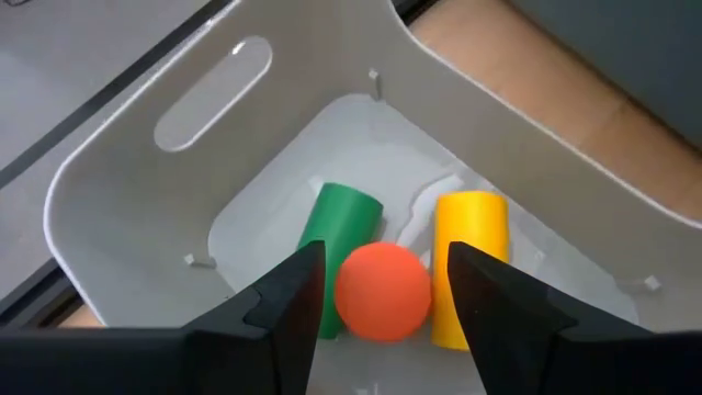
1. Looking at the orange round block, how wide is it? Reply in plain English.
2.8cm
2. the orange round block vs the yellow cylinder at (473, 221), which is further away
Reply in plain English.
The yellow cylinder is the farther one.
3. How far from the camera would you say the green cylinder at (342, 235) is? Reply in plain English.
It's 14.3cm away.
